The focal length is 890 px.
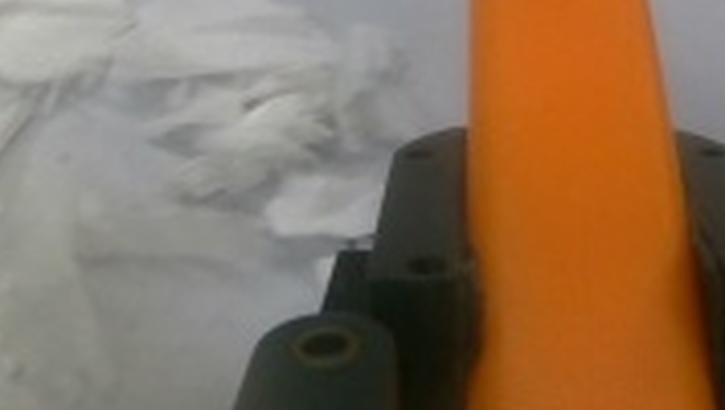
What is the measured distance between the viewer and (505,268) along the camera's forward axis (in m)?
0.08

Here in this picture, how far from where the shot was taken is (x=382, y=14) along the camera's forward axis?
0.644 feet

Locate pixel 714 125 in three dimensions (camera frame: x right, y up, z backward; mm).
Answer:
(73, 16, -175)

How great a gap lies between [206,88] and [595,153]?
4.80 inches

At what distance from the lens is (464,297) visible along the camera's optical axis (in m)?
0.08

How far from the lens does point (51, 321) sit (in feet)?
0.52

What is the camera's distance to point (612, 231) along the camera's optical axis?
7.5cm

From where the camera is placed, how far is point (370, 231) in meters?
0.16

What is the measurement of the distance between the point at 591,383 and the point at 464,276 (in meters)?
0.01

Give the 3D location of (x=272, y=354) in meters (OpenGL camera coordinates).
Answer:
(-0.007, -0.011, -0.071)

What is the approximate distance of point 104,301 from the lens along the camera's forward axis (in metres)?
0.16

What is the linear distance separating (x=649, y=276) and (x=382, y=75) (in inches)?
4.60

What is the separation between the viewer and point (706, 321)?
0.242ft

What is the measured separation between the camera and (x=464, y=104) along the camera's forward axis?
181 mm

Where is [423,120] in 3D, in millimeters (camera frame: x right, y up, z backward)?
(13, 17, -179)

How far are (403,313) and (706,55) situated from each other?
138 millimetres

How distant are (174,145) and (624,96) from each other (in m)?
0.12
